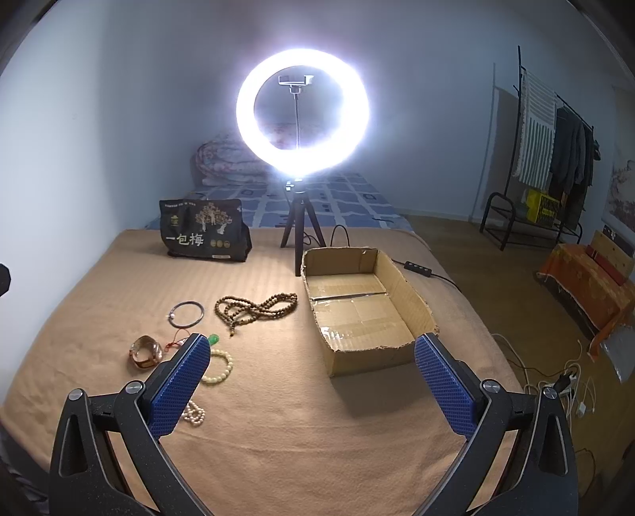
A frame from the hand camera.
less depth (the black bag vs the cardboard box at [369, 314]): The cardboard box
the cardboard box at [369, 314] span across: 18 cm
